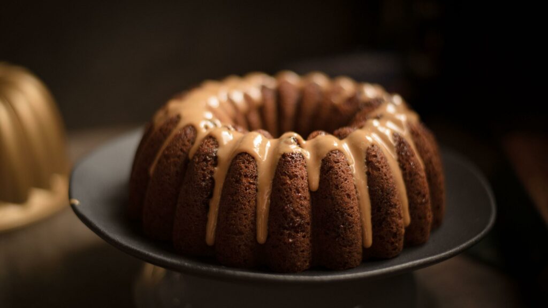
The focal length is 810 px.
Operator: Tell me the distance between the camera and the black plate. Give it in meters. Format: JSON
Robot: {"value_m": 0.574}
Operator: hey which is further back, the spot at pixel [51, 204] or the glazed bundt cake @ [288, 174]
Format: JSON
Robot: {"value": "spot at pixel [51, 204]"}
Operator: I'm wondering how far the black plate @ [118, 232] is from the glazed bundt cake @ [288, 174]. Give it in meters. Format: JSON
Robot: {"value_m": 0.128}
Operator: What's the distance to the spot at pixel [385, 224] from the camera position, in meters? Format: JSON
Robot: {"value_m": 0.567}
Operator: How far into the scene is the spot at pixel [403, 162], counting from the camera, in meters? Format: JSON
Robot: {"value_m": 0.585}
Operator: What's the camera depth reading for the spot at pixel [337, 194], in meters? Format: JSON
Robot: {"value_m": 0.555}
